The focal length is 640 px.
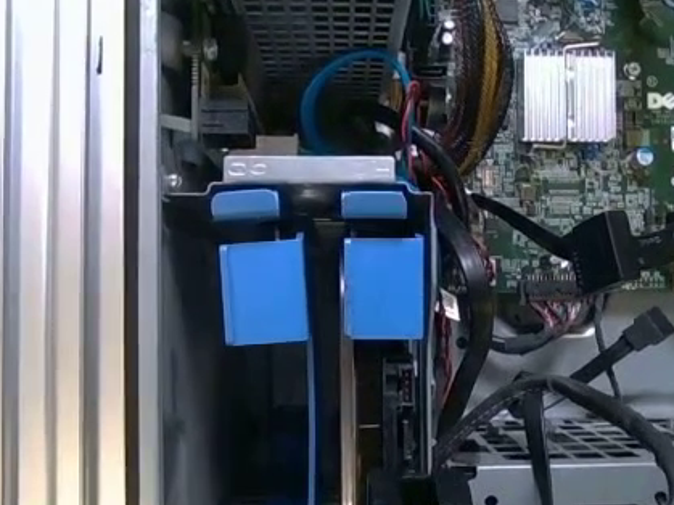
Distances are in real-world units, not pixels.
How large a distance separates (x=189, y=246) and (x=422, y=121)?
0.140 m

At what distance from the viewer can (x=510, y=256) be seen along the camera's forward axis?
299mm

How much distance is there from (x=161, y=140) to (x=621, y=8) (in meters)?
0.248

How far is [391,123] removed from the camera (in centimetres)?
23.3

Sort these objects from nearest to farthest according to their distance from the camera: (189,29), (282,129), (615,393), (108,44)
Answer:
(189,29), (282,129), (615,393), (108,44)

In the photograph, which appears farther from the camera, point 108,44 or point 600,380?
point 108,44

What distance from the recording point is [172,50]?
180mm

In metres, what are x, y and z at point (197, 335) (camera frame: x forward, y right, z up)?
(0.198, -0.043, -0.026)

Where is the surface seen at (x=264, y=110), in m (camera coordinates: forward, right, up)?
(0.243, -0.027, 0.053)

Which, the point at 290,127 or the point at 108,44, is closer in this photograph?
the point at 290,127

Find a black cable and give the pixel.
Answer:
[605,248]

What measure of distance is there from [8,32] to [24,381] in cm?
17.3

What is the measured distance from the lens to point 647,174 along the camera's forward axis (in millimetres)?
301

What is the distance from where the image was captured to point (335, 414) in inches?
7.26

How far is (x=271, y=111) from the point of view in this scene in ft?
0.818

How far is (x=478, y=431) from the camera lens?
26.0 cm

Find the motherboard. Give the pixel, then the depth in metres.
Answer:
(653, 52), 0.306 metres

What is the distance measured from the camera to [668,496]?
0.215m

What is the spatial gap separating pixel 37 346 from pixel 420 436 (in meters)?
0.223
